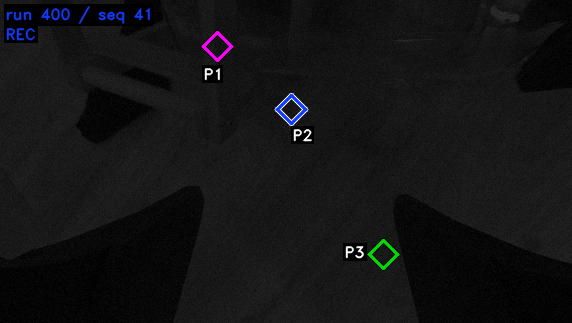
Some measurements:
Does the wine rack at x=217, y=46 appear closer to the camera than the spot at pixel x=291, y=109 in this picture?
Yes
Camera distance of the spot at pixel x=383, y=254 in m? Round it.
The spot at pixel x=383, y=254 sits about 0.31m away.
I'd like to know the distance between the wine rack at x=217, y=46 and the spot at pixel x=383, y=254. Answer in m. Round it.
Just about 0.24m.
